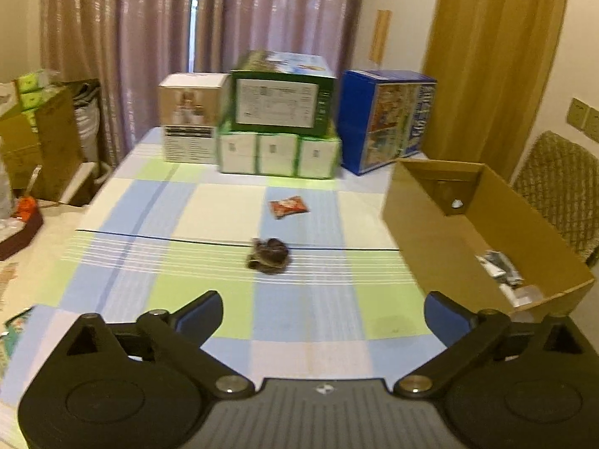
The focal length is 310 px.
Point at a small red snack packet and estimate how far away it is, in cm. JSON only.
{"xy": [288, 207], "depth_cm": 56.2}
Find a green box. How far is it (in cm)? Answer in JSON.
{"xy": [282, 95], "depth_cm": 56.6}
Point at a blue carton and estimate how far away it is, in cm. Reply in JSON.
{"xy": [385, 119], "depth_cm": 67.5}
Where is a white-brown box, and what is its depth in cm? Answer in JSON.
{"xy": [192, 116], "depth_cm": 59.3}
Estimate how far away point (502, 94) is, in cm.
84.4
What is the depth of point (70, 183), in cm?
104.0
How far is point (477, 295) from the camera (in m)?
0.332
